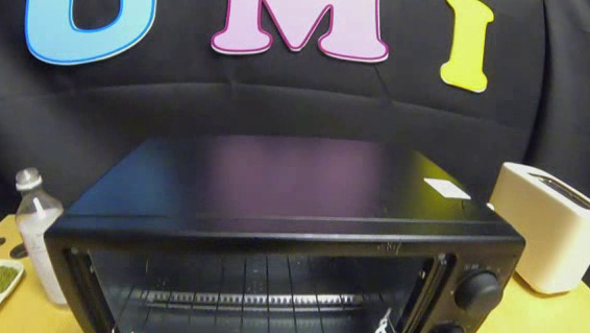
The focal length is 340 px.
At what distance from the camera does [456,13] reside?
0.684 meters

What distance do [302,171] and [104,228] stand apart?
15.5 cm

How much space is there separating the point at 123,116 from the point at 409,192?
57.9cm

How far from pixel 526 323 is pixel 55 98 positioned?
2.988ft

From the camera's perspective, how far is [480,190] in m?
0.844

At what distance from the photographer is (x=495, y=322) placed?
32.7 centimetres

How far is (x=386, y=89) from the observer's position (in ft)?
2.324

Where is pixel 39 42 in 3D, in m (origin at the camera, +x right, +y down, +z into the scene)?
(-0.496, -0.337, 0.513)

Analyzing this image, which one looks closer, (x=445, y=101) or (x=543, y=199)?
(x=543, y=199)

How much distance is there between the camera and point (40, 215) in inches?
10.78

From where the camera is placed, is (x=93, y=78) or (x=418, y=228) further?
(x=93, y=78)

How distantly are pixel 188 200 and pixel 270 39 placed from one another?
532 mm

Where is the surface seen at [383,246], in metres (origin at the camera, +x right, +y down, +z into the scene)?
(0.050, 0.049, 0.182)

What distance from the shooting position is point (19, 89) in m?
0.527

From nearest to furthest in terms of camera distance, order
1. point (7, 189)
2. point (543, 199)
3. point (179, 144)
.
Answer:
point (179, 144) → point (543, 199) → point (7, 189)

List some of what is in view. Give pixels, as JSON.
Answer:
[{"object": "toaster oven", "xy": [288, 267]}]

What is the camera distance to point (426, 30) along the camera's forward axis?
0.684 meters

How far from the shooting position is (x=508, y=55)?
0.750 meters
